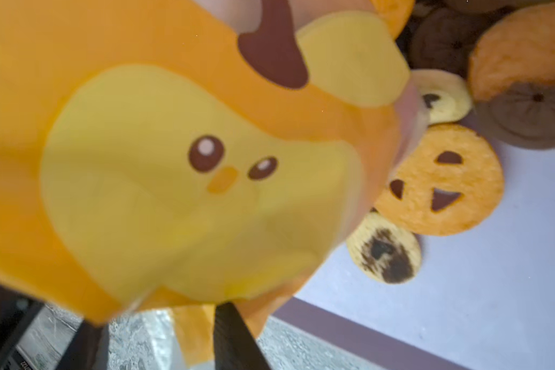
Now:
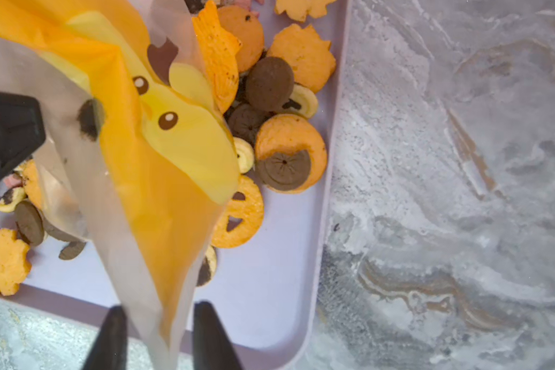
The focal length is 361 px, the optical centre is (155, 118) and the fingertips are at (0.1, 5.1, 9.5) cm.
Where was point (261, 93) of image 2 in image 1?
out of view
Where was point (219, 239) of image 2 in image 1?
[420, 222]
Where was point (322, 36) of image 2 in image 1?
out of view
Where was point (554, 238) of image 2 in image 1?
out of view
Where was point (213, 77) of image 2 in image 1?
out of view
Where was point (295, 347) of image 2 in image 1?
out of view
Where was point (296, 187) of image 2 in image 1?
out of view
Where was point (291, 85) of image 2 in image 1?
out of view
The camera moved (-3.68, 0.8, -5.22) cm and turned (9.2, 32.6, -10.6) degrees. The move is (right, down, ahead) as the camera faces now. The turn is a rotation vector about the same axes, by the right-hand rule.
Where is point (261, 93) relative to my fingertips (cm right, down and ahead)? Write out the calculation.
In image 1: out of view, so can't triangulate
Depth by eye ≈ 21.7 cm
Right of the camera = (x - centre x) × depth / focal length = (261 - 155) × 21.7 / 361 = 6.4 cm
Down from the camera = (y - centre y) × depth / focal length = (93 - 118) × 21.7 / 361 = -1.5 cm
From the fingertips = (right, down, depth) - fingertips = (6.4, -1.5, 21.7) - (0.1, 5.1, 9.5) = (6.3, -6.6, 12.2) cm
Is that point where the fingertips would close? no
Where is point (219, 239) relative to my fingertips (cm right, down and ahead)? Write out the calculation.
In image 1: (420, 222)
Lens distortion: small
Without the rotation = (420, 222) rotated by (-9.2, -32.6, 10.6) degrees = (162, 287)
Shift in x = 162 - 219 = -57 px
Pixels from centre = 162 - 155 = 7 px
Depth = (focal length × move right - pixels from centre × move ahead) / shift = (361 × (-3.68) - 7 × (-5.22)) / (-57) = (-1328.48 - (-36.54)) / (-57) = -1291.94 / (-57) = 22.7 cm
Right of the camera ≈ 4.0 cm
Down from the camera ≈ 7.0 cm
From the fingertips = (right, down, depth) - fingertips = (4.0, 7.0, 22.7) - (0.1, 5.1, 9.5) = (3.9, 1.9, 13.2) cm
Is that point where the fingertips would close? no
